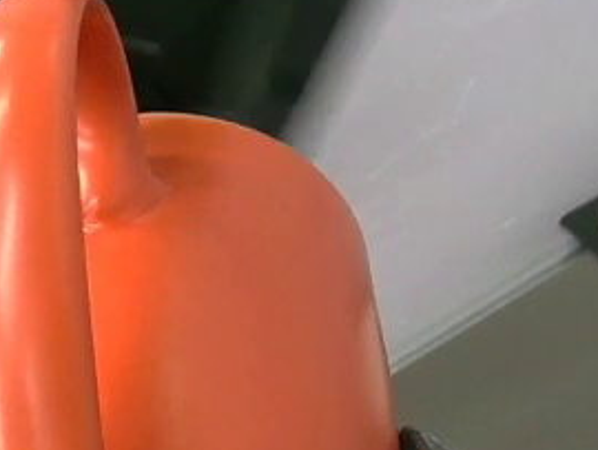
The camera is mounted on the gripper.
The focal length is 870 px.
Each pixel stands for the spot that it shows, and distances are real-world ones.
1. How far apart, point to point, are the spot at x=60, y=76 and the spot at x=346, y=386?
5.7 cm
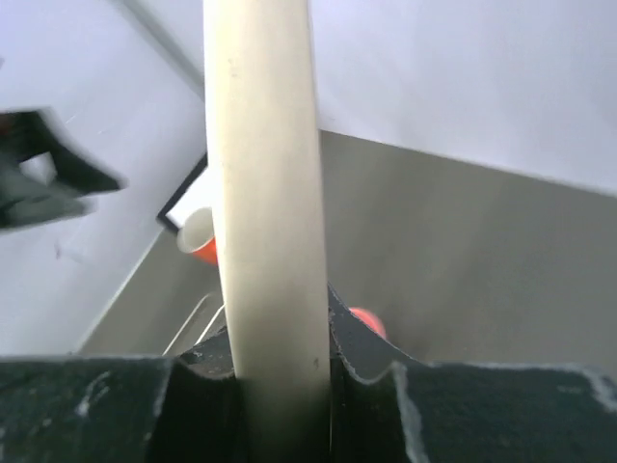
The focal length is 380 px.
2. How far apart, point to point, are the spot at x=549, y=334 and the spot at x=447, y=113?
30.5 cm
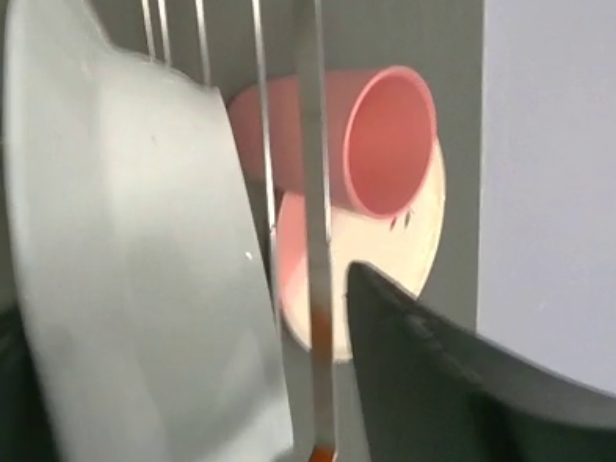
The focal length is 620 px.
3. How far apart, point to point, are the spot at x=525, y=262 and the spot at x=398, y=224?
18.4 cm
